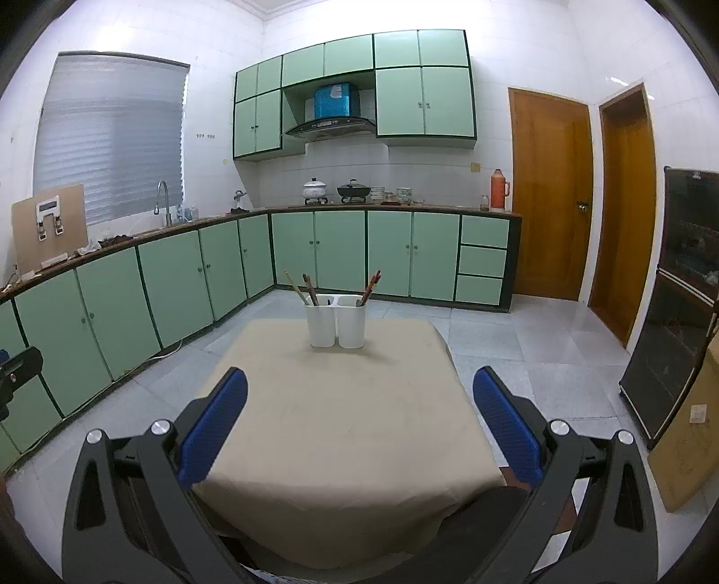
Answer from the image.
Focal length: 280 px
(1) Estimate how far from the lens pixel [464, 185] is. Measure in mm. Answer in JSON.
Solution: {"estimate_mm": 2258}
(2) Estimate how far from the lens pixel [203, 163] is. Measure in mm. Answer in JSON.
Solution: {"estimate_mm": 2091}
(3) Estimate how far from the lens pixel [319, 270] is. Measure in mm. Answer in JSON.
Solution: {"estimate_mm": 2427}
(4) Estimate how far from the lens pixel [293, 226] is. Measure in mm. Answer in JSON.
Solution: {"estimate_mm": 2356}
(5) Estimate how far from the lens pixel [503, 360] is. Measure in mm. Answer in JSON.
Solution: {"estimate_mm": 1434}
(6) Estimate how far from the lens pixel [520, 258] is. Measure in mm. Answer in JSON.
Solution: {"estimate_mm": 2307}
